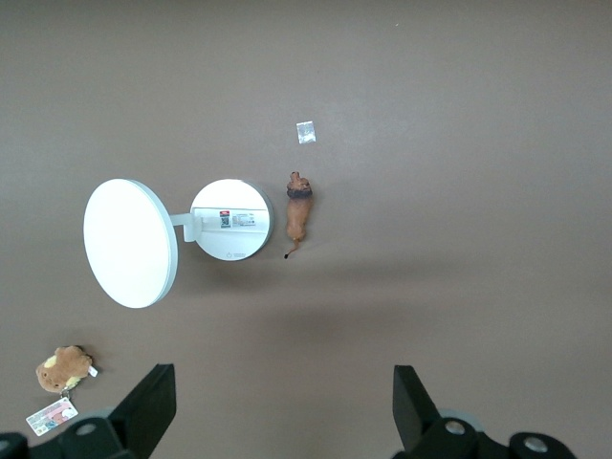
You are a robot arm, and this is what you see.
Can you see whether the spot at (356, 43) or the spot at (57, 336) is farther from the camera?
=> spot at (57, 336)
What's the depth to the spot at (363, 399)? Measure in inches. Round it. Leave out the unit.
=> 23
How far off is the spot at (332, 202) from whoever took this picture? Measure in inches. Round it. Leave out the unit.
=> 22
